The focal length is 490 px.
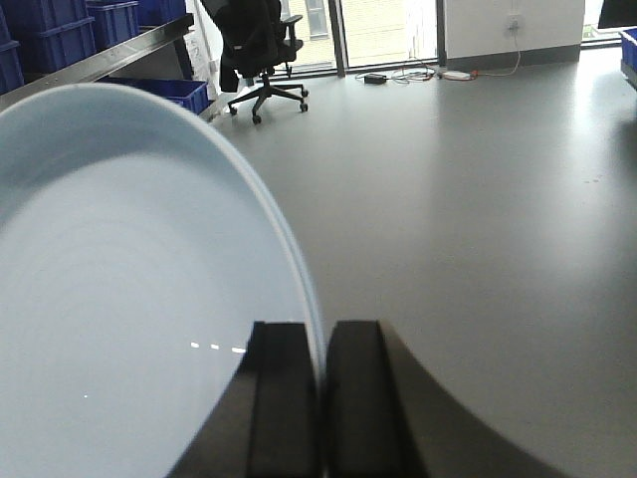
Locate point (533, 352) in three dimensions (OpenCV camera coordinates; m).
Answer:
(0.599, 0.357, 1.359)

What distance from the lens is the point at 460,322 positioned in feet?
4.94

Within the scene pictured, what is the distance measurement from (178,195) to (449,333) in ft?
4.59

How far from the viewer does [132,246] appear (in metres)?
0.20

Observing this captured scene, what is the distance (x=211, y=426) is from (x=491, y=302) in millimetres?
1602

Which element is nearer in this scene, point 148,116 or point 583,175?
point 148,116

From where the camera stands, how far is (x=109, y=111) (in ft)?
0.56

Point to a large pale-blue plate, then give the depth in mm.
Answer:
[129, 299], 200 mm

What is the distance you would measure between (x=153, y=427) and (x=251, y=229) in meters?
0.08

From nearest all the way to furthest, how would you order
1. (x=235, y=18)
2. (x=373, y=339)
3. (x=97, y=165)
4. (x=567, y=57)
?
(x=373, y=339) → (x=97, y=165) → (x=235, y=18) → (x=567, y=57)

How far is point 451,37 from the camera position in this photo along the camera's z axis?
3.82 meters

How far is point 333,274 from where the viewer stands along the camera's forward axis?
182.4 centimetres

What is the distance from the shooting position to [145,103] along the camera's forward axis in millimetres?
161

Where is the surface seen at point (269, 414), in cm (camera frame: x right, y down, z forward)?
(-0.8, 3.3, 8.5)

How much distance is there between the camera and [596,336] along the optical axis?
137.2 cm

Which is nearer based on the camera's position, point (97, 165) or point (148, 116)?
point (148, 116)

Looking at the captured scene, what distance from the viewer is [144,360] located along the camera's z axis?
0.19m

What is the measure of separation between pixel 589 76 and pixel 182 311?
3753 millimetres
